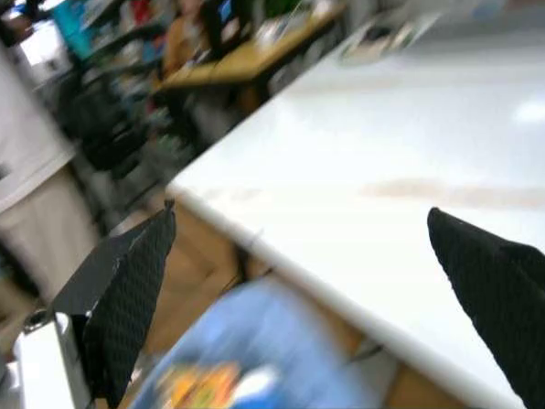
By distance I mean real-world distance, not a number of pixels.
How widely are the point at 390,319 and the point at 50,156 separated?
3.428ft

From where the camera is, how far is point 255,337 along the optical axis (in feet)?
0.902

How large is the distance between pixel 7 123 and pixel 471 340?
1.145m

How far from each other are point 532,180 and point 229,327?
1.200 feet

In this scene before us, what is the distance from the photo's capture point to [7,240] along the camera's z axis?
0.926 m

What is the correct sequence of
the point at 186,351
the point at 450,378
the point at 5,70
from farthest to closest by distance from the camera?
the point at 5,70
the point at 186,351
the point at 450,378

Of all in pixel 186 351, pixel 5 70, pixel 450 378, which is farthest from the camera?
pixel 5 70

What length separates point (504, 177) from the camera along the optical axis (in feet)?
1.177

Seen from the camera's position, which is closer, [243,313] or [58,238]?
[243,313]

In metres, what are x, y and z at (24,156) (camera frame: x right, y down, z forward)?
(-0.745, -0.107, 0.877)

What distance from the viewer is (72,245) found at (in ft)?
3.388

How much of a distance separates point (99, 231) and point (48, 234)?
0.209 m

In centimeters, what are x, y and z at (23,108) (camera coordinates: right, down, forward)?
(-74.1, -21.4, 87.1)

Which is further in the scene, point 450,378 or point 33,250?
point 33,250

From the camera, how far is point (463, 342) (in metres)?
0.249

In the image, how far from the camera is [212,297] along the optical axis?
1579mm

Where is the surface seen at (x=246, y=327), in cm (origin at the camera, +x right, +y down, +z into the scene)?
(-2.5, 8.9, 28.4)

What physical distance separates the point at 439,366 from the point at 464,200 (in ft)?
0.585

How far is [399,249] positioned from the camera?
1.119ft

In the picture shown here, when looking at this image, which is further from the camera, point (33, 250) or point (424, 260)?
point (33, 250)

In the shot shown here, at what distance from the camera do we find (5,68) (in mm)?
849

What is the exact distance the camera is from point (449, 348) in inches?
9.86

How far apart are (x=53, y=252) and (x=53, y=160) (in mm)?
243
